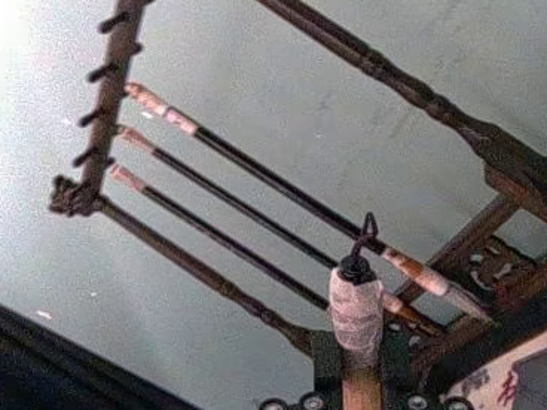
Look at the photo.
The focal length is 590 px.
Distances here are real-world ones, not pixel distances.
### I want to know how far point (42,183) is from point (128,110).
Around 23.8 centimetres.

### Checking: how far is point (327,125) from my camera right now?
Around 47.7 centimetres.

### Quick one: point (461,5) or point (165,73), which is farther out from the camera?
Point (165,73).

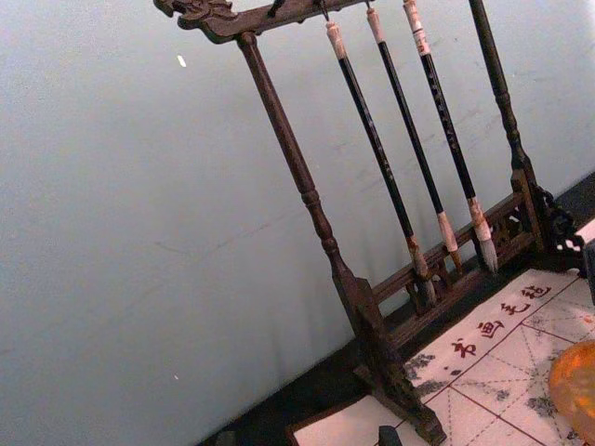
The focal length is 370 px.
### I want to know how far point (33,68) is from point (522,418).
Around 42.7 centimetres.

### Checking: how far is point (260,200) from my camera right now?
Around 36.5 centimetres.

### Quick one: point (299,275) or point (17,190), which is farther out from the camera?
Point (299,275).

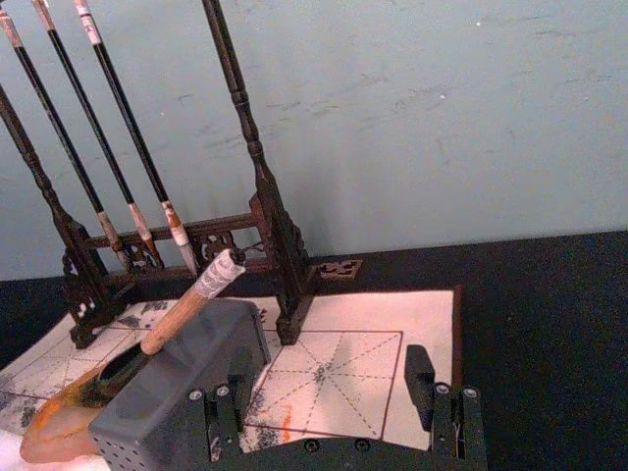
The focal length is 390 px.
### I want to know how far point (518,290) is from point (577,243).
Around 8.7 centimetres.

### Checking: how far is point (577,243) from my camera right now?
Around 35.1 centimetres.

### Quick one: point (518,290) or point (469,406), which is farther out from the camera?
Point (518,290).

